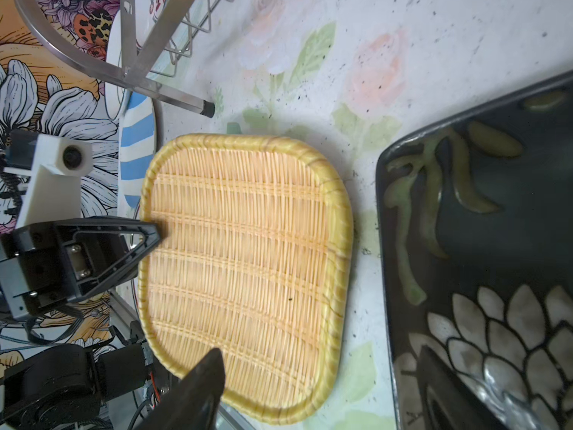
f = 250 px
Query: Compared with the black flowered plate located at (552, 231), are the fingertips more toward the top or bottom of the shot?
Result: bottom
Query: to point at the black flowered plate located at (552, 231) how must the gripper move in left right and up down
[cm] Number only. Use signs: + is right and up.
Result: [9.3, 3.6]
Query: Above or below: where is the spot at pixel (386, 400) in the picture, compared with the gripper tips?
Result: below
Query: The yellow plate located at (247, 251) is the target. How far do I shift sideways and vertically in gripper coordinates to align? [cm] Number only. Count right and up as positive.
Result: [-6.1, -3.1]
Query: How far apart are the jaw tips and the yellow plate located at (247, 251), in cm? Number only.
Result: 12.9
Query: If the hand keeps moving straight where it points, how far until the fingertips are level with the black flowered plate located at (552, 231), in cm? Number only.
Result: 2.7
